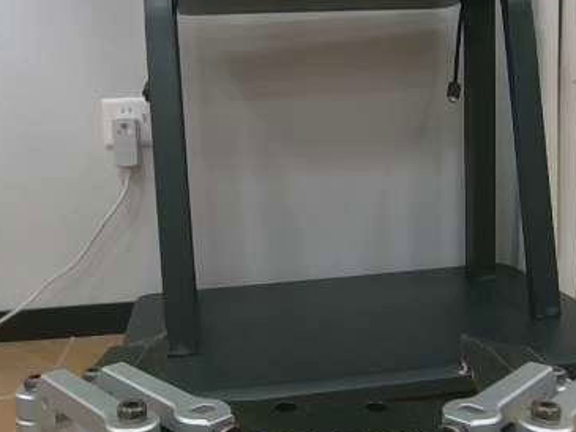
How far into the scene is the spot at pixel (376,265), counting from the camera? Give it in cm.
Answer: 118.8
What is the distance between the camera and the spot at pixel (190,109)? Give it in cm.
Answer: 109.8
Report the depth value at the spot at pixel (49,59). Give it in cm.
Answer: 106.5
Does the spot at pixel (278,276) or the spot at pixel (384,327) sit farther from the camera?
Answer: spot at pixel (278,276)
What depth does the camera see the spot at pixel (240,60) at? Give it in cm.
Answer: 109.7
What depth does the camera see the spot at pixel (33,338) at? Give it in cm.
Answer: 114.2
